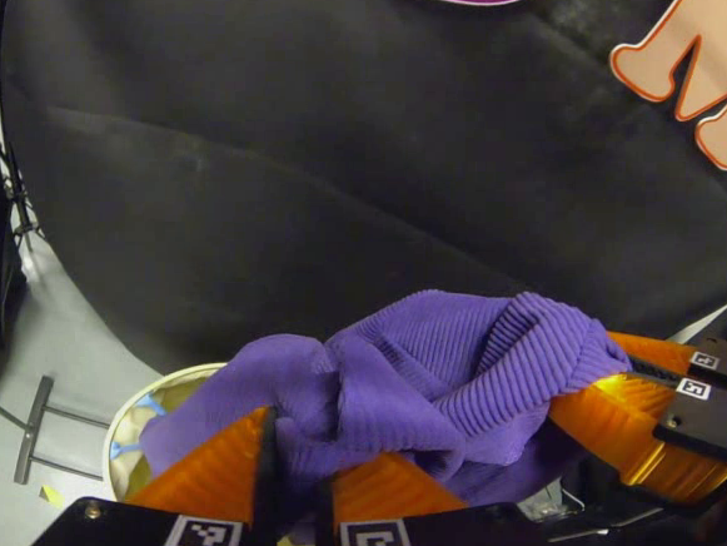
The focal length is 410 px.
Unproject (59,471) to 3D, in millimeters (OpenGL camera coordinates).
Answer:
(-422, -351, -391)

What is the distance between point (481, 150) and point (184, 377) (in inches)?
15.34

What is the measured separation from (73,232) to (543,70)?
58.8cm

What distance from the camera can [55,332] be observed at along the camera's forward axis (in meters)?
0.495

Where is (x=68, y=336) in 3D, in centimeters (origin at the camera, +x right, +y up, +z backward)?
(-46.0, -12.7, -50.2)

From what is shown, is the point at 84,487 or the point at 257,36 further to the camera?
the point at 84,487

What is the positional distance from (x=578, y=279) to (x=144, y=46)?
25.66 inches

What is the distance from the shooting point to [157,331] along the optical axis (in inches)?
19.77

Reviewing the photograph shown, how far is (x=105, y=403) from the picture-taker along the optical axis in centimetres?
47.5

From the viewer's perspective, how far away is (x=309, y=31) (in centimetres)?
30.0

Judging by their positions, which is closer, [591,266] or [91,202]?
[91,202]

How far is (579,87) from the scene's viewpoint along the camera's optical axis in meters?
0.334

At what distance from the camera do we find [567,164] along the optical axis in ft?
1.341

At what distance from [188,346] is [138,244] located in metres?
0.187

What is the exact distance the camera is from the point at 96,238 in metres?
0.416

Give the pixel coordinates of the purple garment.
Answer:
(437, 382)

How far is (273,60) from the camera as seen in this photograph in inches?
12.52

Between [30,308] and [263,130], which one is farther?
[30,308]
